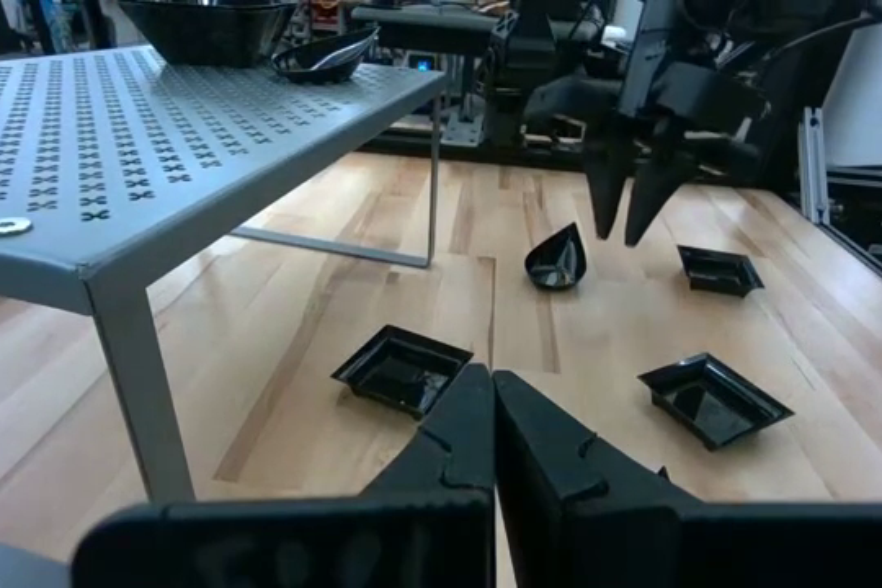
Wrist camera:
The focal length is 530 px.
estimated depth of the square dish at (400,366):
32.8 centimetres.
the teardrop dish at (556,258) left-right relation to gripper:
Right.
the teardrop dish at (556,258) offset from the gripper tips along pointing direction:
34.9 centimetres.
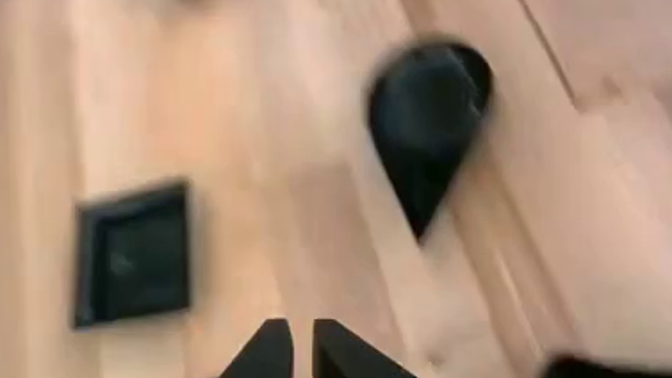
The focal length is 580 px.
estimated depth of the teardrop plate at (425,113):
24.0 centimetres.
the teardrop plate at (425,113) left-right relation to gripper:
Right.
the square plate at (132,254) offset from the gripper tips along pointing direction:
16.7 centimetres.
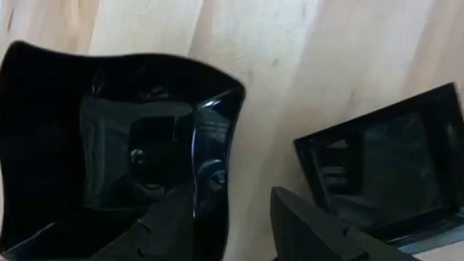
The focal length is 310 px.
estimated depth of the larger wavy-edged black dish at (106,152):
12.7 centimetres.
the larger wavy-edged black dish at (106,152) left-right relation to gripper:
Left.
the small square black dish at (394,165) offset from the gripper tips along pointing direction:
2.0 centimetres.
